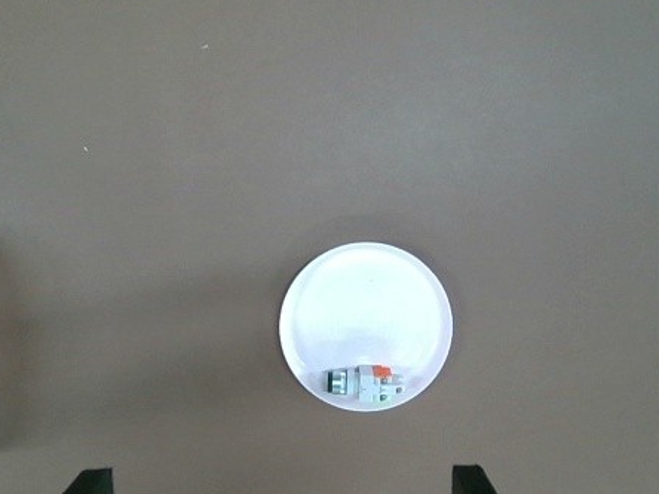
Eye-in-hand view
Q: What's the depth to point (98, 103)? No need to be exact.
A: 61 centimeters.
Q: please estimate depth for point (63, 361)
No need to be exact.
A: 64 centimeters.
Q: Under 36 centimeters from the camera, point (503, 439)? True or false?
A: False.
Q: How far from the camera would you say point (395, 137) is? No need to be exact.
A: 61 centimeters.
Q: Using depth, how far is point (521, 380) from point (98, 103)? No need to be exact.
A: 55 centimeters.
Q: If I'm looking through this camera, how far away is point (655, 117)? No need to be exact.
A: 61 centimeters.
